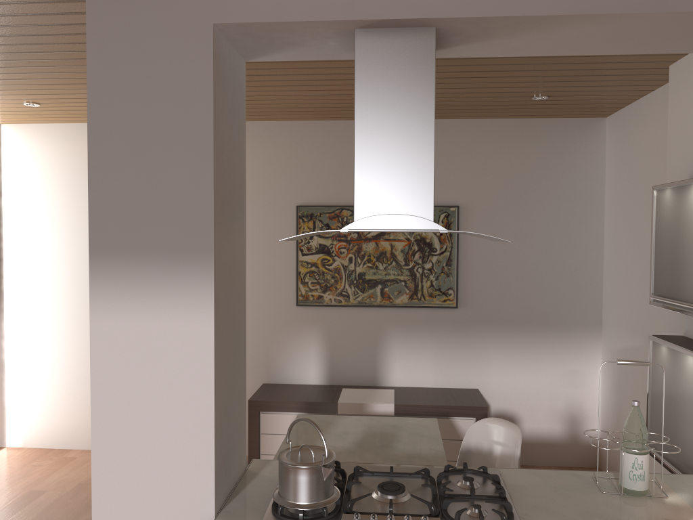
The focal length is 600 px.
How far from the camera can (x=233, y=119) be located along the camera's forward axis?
2.05 meters

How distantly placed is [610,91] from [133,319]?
322 centimetres

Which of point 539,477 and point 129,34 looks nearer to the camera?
point 129,34

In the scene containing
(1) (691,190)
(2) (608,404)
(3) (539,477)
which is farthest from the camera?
(2) (608,404)

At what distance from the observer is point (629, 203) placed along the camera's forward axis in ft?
13.5

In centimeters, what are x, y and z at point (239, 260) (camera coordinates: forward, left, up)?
(216, 38, 0)

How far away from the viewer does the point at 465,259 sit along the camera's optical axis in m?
4.69

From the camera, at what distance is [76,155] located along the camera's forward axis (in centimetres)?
491

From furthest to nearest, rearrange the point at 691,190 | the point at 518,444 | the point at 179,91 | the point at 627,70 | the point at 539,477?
1. the point at 627,70
2. the point at 518,444
3. the point at 691,190
4. the point at 539,477
5. the point at 179,91

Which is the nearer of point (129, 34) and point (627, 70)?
point (129, 34)

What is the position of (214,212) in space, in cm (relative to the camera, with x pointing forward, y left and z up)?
(185, 41, 15)

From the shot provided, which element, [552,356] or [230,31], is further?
[552,356]

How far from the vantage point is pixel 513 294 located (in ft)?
15.3

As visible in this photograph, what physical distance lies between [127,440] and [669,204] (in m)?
2.54

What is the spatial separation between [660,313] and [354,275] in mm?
2160

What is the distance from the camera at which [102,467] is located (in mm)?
1902

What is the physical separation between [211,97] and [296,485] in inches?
48.1

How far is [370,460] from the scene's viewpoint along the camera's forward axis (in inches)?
109

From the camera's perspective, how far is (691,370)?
2598mm

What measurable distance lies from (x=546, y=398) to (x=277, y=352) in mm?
2146

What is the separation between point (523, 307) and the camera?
15.3 ft

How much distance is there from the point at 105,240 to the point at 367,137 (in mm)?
875

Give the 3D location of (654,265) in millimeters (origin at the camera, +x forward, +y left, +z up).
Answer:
(2987, -1531, -25)
